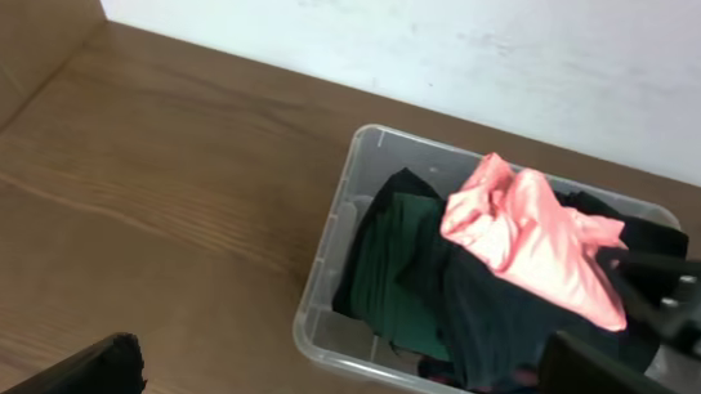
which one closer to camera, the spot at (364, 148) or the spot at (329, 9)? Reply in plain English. I'd say the spot at (364, 148).
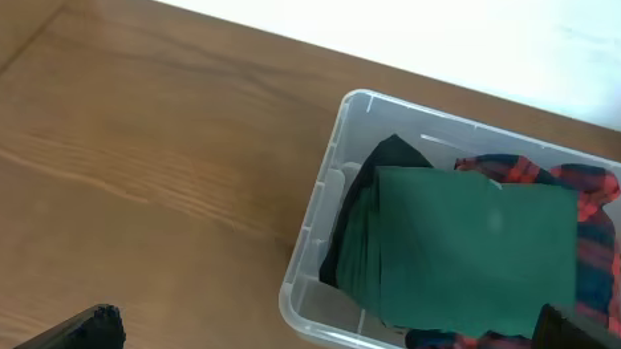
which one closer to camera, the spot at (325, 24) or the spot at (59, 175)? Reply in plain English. I'd say the spot at (59, 175).
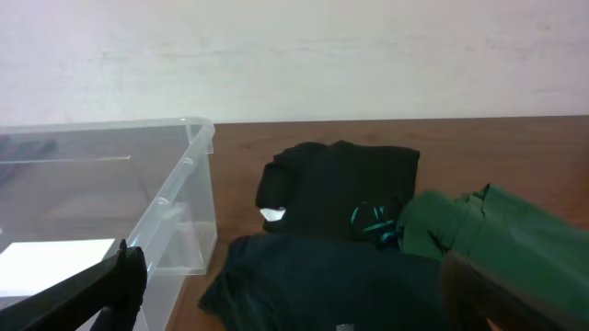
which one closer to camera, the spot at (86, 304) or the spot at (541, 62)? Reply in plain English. I'd say the spot at (86, 304).
